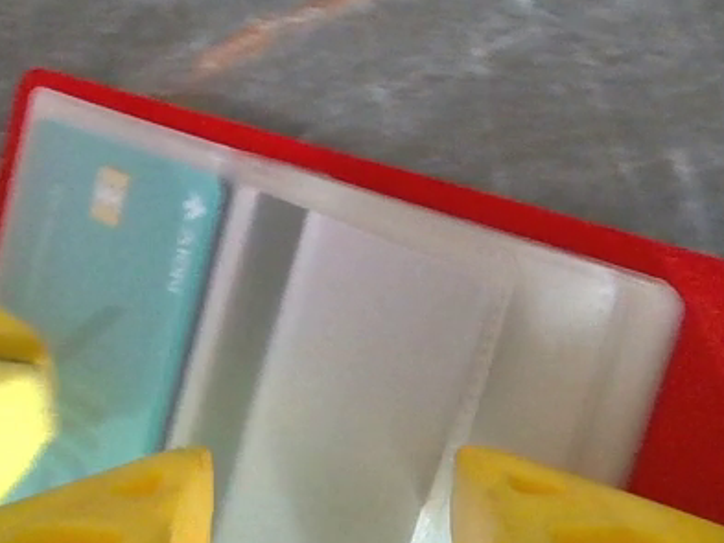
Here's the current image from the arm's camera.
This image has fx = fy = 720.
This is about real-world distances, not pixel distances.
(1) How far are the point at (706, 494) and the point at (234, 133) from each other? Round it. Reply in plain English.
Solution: It's about 10 cm.
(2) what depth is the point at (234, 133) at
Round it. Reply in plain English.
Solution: Depth: 14 cm.
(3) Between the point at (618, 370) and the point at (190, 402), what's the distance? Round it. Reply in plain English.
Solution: Approximately 7 cm.
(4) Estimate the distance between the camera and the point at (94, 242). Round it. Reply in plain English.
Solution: About 14 cm.
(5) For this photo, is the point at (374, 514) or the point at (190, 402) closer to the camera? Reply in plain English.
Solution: It looks like the point at (374, 514) is nearer.
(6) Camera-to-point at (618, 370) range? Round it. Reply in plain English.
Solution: I'd estimate 10 cm.
